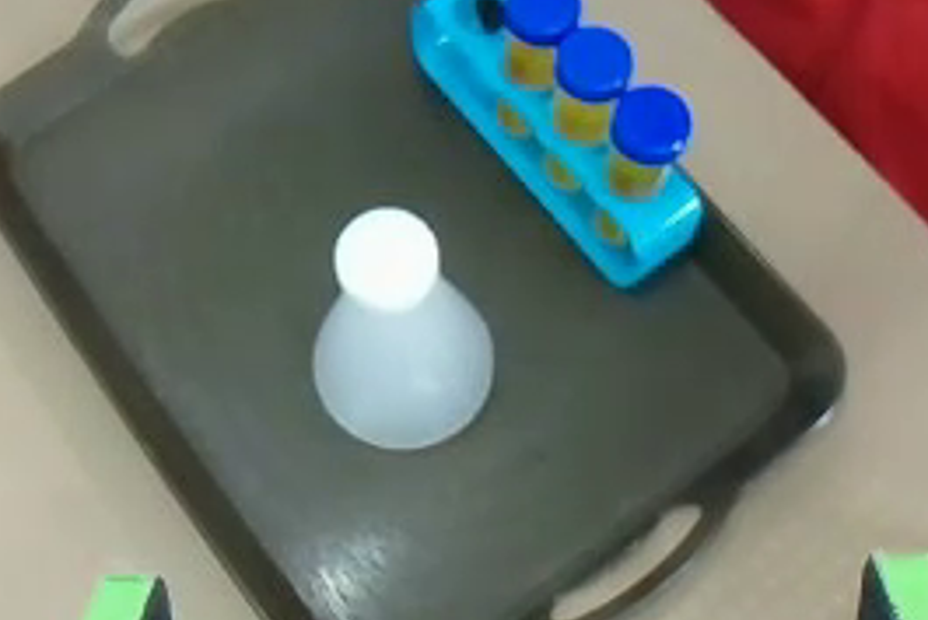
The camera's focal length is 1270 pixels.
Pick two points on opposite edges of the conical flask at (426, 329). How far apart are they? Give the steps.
Physical span ≈ 7.6 cm
Edge pixels: (320, 329), (488, 329)
Span in the image = 488 - 320 = 168 px
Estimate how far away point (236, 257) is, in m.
0.620
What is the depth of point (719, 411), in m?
0.594
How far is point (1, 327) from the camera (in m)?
0.607
